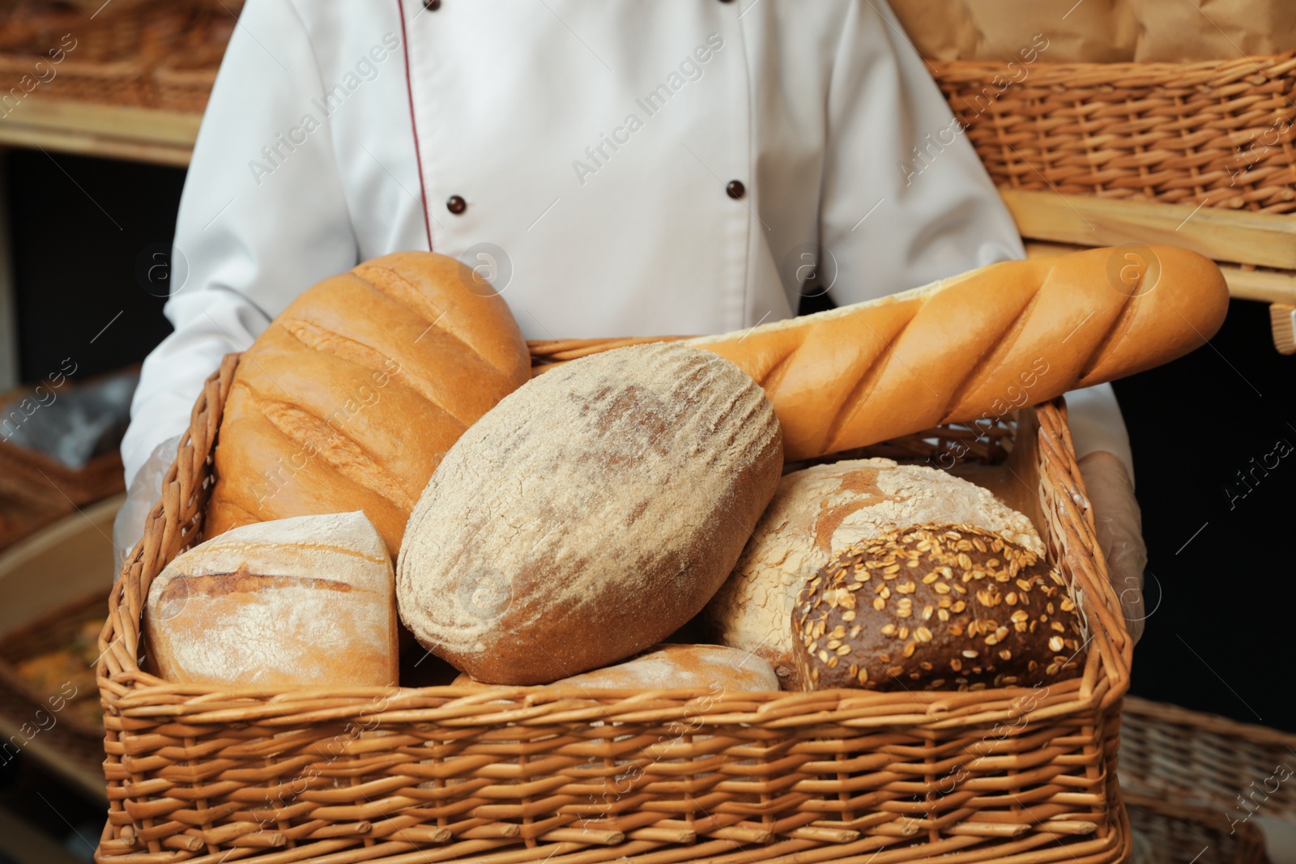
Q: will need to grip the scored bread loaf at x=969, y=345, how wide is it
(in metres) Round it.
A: 0.07 metres
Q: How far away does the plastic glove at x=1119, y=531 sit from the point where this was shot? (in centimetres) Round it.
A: 61 centimetres
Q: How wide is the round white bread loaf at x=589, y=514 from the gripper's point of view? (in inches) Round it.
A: 5 inches
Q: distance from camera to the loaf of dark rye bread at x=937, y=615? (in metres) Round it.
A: 0.48 metres
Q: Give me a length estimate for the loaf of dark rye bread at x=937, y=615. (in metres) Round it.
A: 0.11 metres
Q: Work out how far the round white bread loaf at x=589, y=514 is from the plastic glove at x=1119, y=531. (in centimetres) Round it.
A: 27 centimetres
